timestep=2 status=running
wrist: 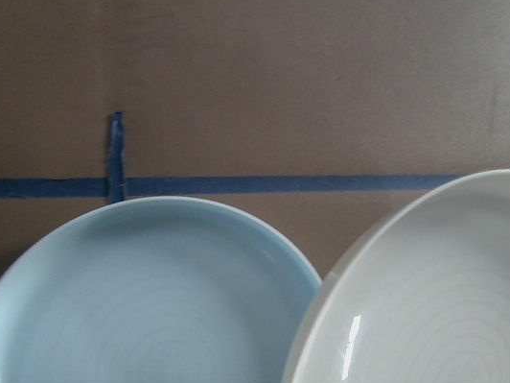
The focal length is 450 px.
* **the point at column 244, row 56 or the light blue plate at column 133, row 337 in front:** The light blue plate at column 133, row 337
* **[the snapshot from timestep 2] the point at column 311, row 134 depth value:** 272mm
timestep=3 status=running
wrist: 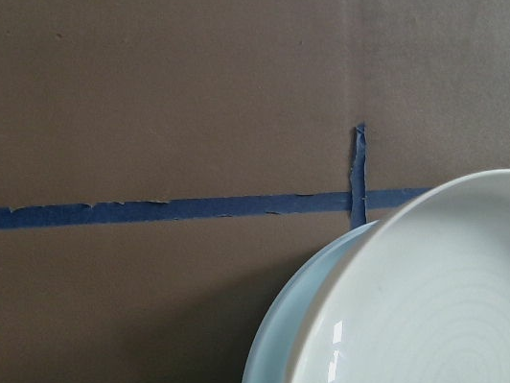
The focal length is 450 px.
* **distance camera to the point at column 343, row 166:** 232mm
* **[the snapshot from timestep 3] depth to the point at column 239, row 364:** 217mm
